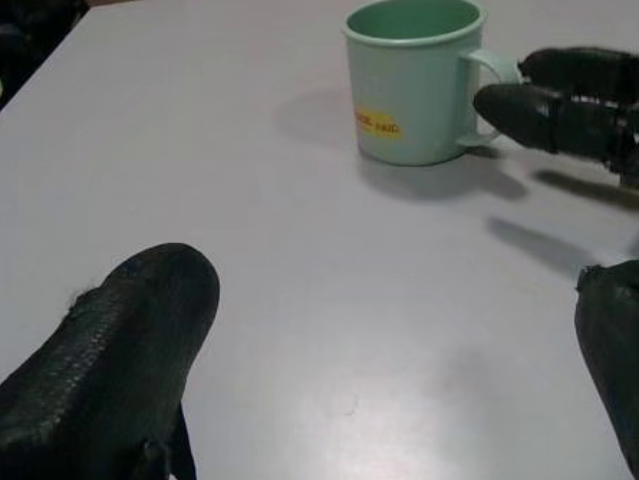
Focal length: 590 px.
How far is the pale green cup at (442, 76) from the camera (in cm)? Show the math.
Actual span ≈ 9.4 cm
Edges: (352, 88), (516, 67)
Span in pixels = sqrt((516 - 352)^2 + (88 - 67)^2) = 165 px
Distance = focal length * actual span / span in pixels = 590 * 9.4 / 165 = 33.6 cm
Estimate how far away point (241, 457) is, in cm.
21.9
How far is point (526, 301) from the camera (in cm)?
26.1
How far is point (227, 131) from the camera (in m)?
0.421
